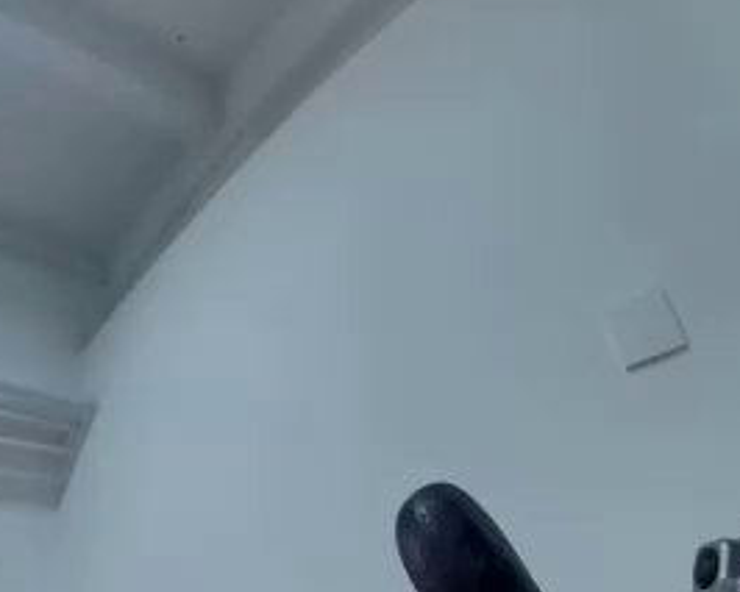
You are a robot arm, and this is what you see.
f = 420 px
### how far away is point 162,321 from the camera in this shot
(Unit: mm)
About 1437mm.

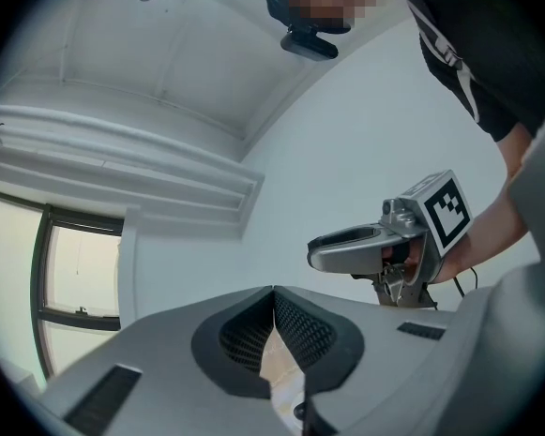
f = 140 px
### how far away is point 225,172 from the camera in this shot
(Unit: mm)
About 1147mm.

